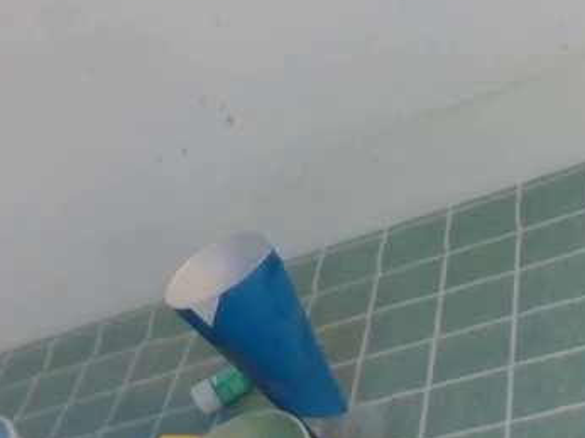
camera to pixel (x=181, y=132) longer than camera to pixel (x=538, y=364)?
Yep.

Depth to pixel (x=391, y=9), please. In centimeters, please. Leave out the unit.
62.2

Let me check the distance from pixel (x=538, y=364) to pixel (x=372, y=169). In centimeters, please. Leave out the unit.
21.7

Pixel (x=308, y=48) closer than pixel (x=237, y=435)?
Nope.

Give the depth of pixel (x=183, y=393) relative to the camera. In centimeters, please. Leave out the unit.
67.7

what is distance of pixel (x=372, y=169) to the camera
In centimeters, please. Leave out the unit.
69.3

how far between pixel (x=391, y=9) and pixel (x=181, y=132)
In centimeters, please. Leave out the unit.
17.3

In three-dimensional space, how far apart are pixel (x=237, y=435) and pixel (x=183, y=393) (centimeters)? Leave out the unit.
22.2

